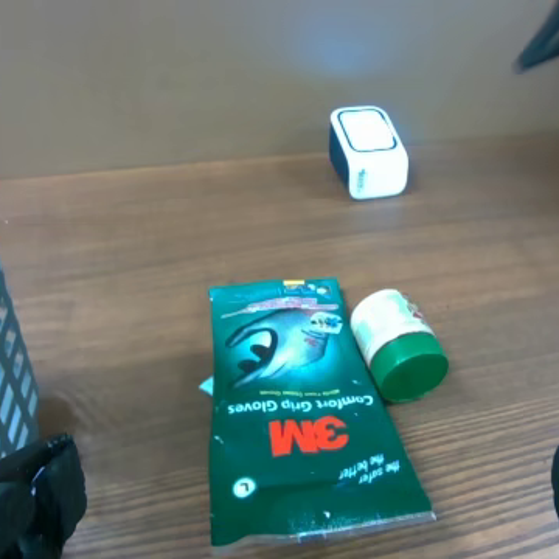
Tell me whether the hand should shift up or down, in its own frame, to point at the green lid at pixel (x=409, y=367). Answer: The gripper should go down.
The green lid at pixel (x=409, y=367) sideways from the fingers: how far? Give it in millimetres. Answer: 69 millimetres right, roughly.
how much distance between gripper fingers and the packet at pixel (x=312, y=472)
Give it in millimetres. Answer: 262 millimetres away.
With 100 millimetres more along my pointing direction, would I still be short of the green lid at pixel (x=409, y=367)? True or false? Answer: true
